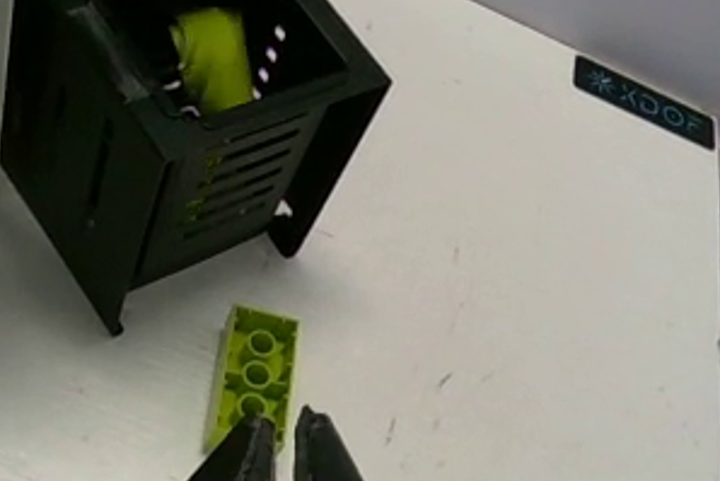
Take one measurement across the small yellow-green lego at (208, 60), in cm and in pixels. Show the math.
Real size ~ 2.9 cm
Edge pixels: (179, 65), (246, 55)
Apparent size = sqrt((246 - 179)**2 + (65 - 55)**2) = 68 px
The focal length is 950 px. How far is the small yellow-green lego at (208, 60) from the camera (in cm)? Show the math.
Depth = focal length * real size / apparent size = 950 * 2.9 / 68 = 40.5 cm
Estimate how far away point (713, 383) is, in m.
0.54
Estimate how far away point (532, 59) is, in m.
0.62
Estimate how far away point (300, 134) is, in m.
0.39
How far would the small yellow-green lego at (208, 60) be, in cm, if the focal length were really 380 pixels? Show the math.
Depth = focal length * real size / apparent size = 380 * 2.9 / 68 = 16.2 cm
